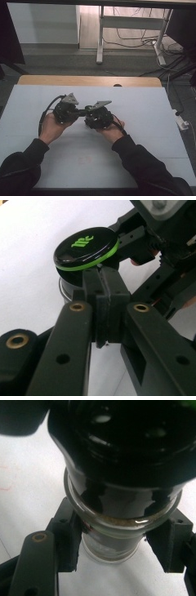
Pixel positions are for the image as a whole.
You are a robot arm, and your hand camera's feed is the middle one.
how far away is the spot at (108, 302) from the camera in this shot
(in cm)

8.4

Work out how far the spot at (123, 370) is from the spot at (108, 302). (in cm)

12.3

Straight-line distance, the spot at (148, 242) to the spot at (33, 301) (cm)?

14.4

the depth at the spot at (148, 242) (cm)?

14.4

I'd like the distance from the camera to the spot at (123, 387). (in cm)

17.4

